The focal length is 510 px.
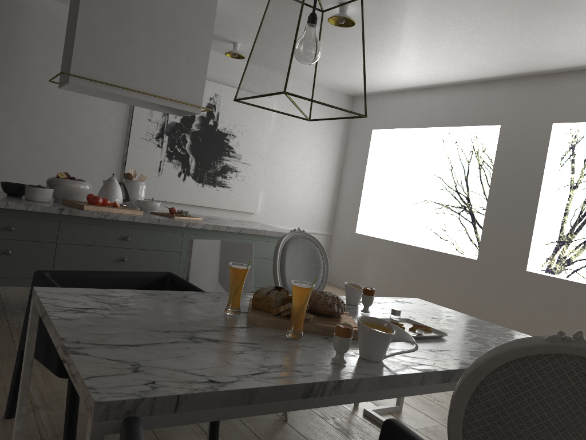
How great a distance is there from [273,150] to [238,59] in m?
1.08

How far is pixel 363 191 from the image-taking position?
6142 millimetres

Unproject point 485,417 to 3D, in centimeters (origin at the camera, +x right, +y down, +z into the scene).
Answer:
(38, 39, 101)

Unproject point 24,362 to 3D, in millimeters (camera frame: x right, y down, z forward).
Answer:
(-845, 448, 1600)

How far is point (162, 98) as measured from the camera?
11.4 ft

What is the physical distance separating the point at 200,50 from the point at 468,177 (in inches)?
125

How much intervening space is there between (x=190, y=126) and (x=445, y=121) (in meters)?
2.63

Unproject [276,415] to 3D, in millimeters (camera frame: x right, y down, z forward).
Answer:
(-74, 889, 2314)

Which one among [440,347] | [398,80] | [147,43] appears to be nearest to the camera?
[440,347]

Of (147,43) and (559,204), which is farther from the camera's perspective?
(559,204)

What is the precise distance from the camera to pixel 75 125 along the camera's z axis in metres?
4.71

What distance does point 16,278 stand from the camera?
2924 millimetres

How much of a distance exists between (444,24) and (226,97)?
8.44 feet

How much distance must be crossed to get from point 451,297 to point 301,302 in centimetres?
378

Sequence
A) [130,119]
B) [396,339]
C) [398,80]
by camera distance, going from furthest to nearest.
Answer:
[398,80]
[130,119]
[396,339]

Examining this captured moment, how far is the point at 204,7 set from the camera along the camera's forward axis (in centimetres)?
361

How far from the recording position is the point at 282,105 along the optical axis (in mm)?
5898

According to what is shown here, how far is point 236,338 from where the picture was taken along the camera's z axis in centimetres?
140

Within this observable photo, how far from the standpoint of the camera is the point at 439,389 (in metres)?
1.41

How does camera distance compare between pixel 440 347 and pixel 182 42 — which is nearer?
pixel 440 347

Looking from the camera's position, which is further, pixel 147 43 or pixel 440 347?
pixel 147 43

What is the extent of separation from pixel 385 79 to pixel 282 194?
1761 millimetres

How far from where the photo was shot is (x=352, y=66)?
5073 millimetres
